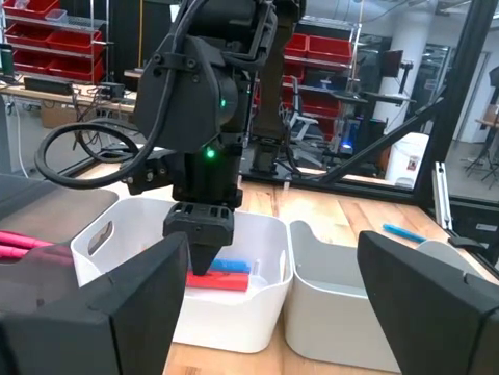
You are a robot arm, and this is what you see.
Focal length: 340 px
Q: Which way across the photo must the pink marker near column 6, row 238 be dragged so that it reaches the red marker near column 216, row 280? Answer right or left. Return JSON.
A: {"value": "right"}
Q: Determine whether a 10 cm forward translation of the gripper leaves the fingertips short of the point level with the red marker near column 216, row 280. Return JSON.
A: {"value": true}
